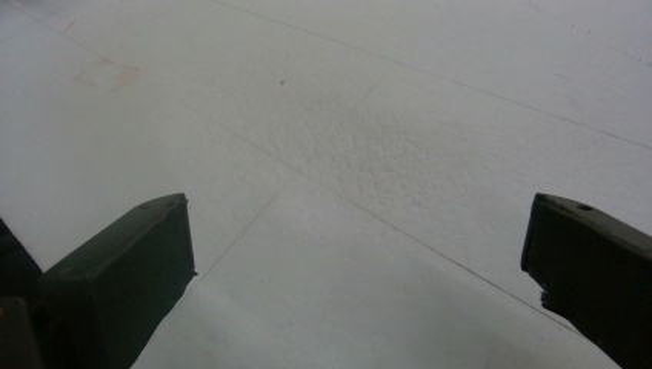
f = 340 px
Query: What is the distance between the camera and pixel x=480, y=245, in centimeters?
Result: 13.6
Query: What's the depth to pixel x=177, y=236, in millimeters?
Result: 81
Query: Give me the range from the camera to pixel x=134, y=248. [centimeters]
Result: 6.4
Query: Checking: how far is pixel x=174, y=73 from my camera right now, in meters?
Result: 0.224
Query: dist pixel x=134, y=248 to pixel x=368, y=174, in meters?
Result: 0.114
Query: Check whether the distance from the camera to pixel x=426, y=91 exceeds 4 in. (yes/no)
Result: Yes
